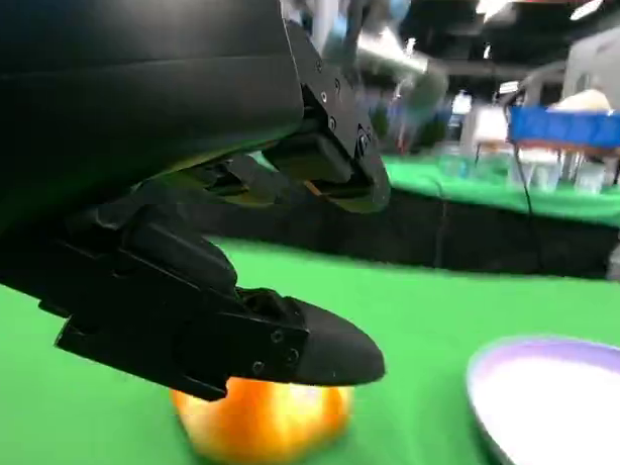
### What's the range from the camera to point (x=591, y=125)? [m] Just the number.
0.903

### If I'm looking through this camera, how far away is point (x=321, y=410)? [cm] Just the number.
22.4

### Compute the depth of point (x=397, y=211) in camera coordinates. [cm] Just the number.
87.5

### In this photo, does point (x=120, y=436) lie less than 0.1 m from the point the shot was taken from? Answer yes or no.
No.

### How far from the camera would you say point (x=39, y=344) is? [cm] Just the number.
31.5

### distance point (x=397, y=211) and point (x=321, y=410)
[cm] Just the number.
69.2

